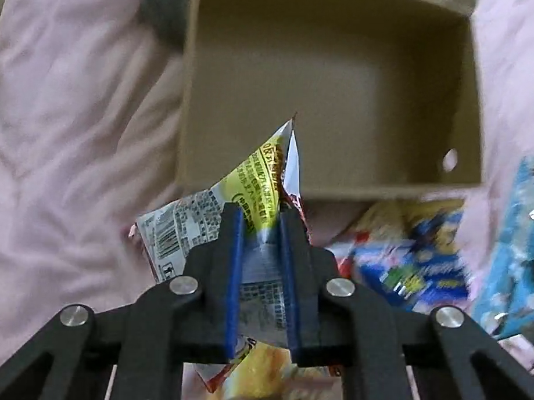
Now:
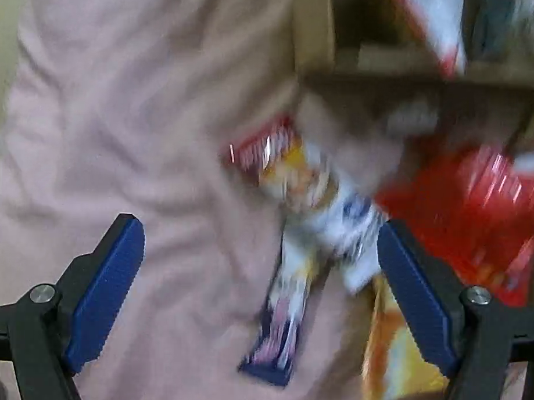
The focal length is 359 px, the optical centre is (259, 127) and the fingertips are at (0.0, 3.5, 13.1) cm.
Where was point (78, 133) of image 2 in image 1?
[27, 206]
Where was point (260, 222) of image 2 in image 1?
[146, 278]
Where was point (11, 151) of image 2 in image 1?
out of view
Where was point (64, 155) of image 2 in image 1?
[17, 220]
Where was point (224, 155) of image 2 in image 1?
[124, 233]
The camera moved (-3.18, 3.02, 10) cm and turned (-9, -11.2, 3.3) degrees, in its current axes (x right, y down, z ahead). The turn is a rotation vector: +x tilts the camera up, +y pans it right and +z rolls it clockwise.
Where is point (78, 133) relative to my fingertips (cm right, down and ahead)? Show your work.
Same point in image 1: (27, 206)
Lens distortion: too large to triangulate
Depth by eye ≈ 19.0 cm
Right of the camera ≈ -10.5 cm
Down from the camera ≈ 0.3 cm
From the fingertips = (right, down, depth) − fingertips = (-10.5, 0.3, 19.0) − (0.0, 3.5, 13.1) = (-10.5, -3.2, 5.9) cm
Is that point where the fingertips would close? no
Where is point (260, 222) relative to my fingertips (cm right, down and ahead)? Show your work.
Same point in image 1: (146, 278)
Lens distortion: too large to triangulate
Depth by eye ≈ 18.8 cm
Right of the camera = (x − centre x) × depth / focal length = (260 − 259) × 18.8 / 359 = 0.1 cm
Down from the camera = (y − centre y) × depth / focal length = (222 − 127) × 18.8 / 359 = 5.0 cm
From the fingertips = (right, down, depth) − fingertips = (0.1, 5.0, 18.8) − (0.0, 3.5, 13.1) = (0.1, 1.5, 5.7) cm
Is that point where the fingertips would close? no
